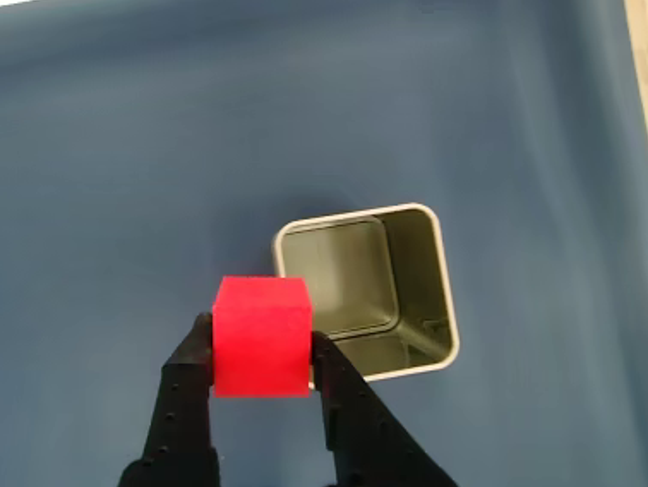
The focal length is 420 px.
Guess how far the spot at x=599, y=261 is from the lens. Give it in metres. About 0.286 m.
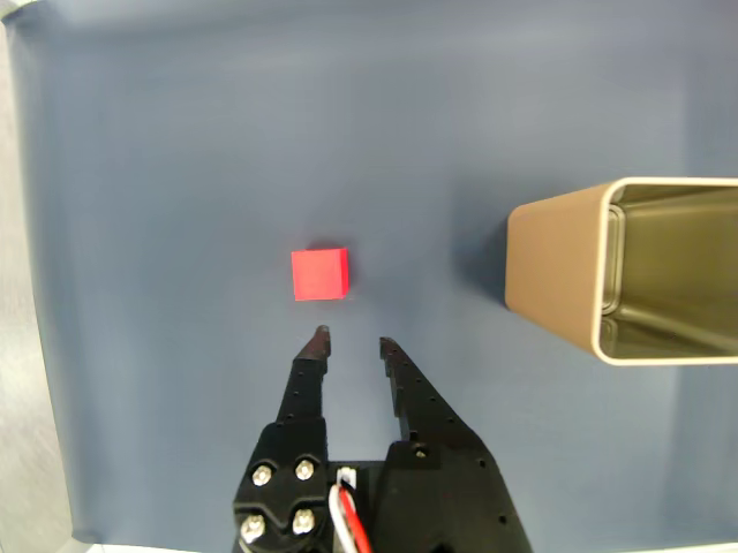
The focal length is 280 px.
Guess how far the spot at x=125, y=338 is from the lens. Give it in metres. About 0.204 m.
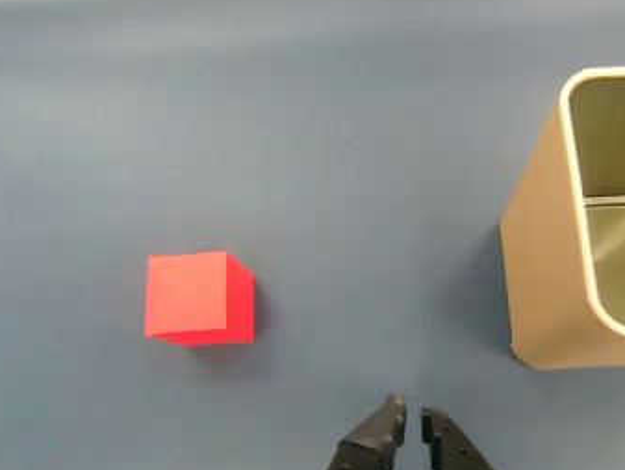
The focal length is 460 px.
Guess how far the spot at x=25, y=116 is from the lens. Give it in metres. About 0.257 m.
